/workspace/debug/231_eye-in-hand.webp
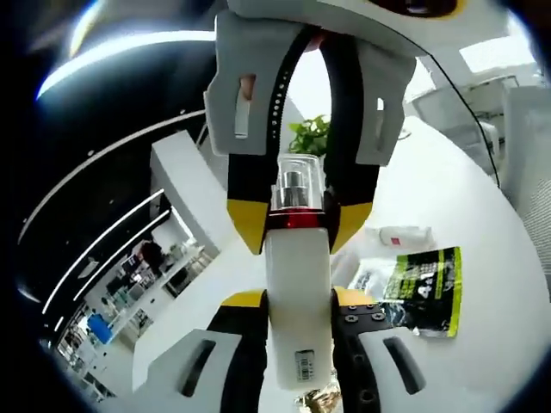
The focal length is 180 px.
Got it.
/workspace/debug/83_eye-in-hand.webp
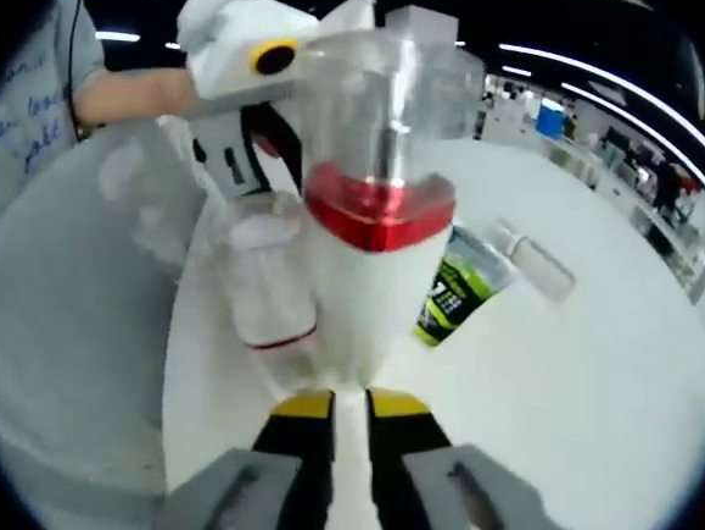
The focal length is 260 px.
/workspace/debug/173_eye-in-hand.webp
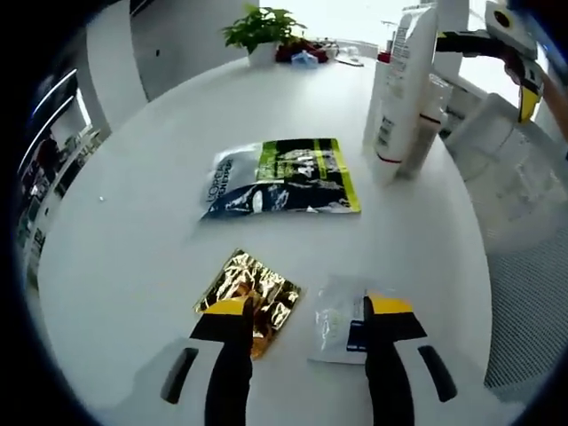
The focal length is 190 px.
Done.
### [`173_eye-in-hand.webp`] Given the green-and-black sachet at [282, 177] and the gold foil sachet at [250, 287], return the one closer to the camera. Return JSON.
{"value": "gold foil sachet"}

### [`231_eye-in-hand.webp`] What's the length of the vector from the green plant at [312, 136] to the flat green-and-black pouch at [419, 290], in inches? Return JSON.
{"value_in": 35.1}

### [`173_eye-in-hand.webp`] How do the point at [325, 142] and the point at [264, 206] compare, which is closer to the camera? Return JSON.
{"value": "point at [264, 206]"}

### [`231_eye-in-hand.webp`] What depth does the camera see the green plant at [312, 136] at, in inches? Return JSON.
{"value_in": 35.5}

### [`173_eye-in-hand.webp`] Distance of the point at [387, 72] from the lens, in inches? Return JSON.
{"value_in": 4.4}

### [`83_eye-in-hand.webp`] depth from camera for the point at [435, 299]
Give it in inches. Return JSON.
{"value_in": 7.9}

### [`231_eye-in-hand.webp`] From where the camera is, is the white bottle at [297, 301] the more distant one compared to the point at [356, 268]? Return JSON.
{"value": false}

